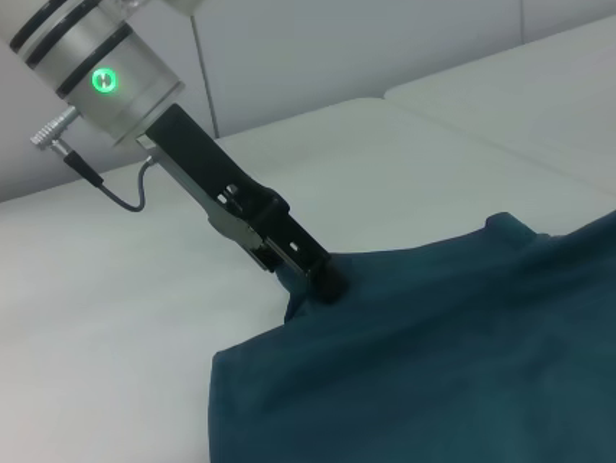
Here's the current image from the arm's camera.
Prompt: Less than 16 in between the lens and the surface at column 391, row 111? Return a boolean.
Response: false

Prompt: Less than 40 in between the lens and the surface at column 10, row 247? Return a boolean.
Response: true

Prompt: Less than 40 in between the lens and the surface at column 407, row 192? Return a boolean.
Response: true

